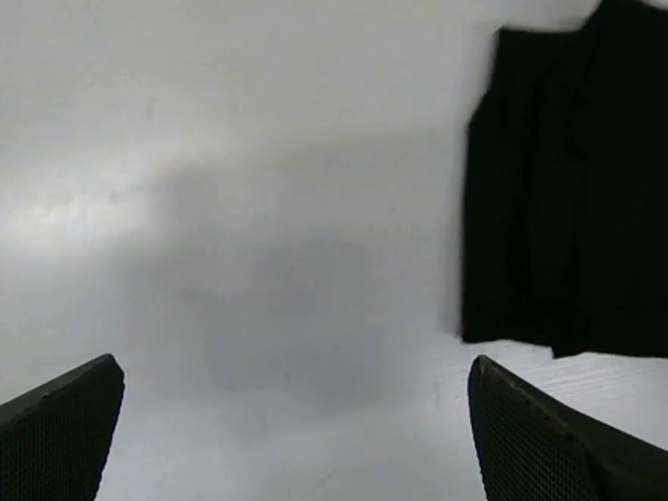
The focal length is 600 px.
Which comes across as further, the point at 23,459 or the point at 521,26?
the point at 521,26

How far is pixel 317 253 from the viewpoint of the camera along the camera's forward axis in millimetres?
308

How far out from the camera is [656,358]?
0.365 m

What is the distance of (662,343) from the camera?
0.344 metres

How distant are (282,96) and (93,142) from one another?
0.092m

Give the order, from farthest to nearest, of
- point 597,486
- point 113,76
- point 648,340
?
point 648,340, point 113,76, point 597,486

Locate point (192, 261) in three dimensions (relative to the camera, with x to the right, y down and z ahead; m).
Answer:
(-0.070, 0.006, 0.293)

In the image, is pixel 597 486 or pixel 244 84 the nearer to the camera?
pixel 597 486

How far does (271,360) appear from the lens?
1.006ft

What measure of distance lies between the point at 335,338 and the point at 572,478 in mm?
231

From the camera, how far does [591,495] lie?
81 millimetres

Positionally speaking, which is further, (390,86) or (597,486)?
(390,86)

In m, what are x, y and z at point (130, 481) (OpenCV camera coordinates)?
(-0.105, 0.118, 0.294)

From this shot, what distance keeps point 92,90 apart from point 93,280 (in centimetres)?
8.8

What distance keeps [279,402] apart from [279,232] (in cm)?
8.9

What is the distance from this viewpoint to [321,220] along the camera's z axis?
1.008 feet

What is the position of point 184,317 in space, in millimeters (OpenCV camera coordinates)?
(-74, 34, 294)

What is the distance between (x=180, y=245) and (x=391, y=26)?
15.1cm

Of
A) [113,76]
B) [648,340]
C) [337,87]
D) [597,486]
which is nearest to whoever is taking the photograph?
[597,486]

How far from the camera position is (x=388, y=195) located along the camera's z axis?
1.033 ft

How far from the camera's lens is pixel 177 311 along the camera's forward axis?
0.961 feet

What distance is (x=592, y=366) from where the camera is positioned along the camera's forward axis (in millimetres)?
354

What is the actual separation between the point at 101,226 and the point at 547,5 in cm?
25.6
